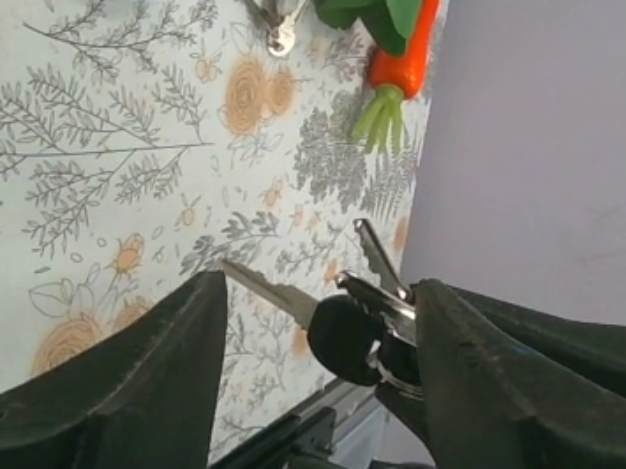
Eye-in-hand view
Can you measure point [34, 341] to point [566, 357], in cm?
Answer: 20.9
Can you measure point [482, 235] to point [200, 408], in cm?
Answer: 65.0
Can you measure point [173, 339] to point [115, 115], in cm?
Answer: 21.2
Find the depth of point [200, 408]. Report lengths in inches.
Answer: 5.0
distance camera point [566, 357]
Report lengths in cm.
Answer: 17.9
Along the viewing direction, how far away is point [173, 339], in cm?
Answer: 10.7
